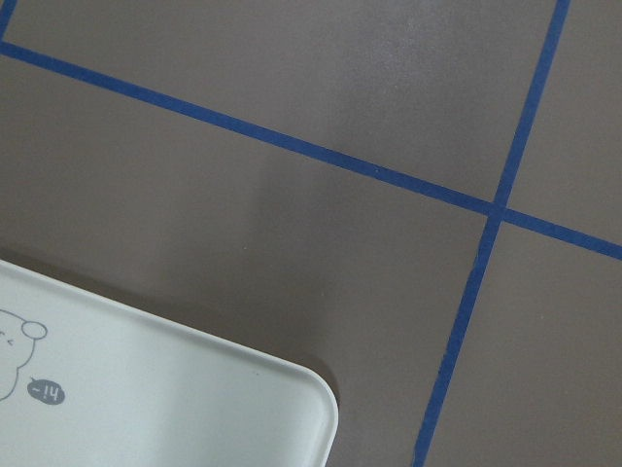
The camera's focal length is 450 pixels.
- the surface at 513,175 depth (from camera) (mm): 329
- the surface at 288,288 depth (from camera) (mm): 327
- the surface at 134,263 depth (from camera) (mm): 330
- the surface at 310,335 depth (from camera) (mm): 325
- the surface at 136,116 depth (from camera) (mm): 336
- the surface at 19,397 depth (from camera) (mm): 323
